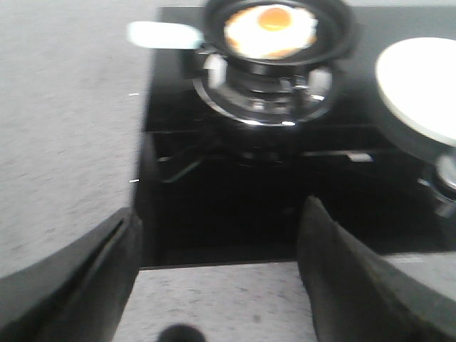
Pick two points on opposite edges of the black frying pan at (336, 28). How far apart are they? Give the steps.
True size ≈ 14.9 cm
Opposite edges: (204, 38), (355, 38)
Size in pixels = 355 - 204 = 151 px
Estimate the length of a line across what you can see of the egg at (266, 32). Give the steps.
True size ≈ 9.9 cm
Opposite edges: (224, 32), (315, 32)
Size in pixels = 315 - 224 = 91 px
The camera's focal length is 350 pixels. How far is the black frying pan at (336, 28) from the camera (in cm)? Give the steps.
Depth = focal length · true size / size in pixels = 350 · 14.9 / 151 = 34.5 cm
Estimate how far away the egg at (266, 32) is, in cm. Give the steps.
Depth = focal length · true size / size in pixels = 350 · 9.9 / 91 = 38.1 cm
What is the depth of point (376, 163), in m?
0.359
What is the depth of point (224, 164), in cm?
35.4
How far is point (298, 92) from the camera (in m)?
0.345
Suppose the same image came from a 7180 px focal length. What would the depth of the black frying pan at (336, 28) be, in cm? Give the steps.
Depth = focal length · true size / size in pixels = 7180 · 14.9 / 151 = 708.5 cm
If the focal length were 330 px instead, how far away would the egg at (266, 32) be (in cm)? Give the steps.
Depth = focal length · true size / size in pixels = 330 · 9.9 / 91 = 35.9 cm
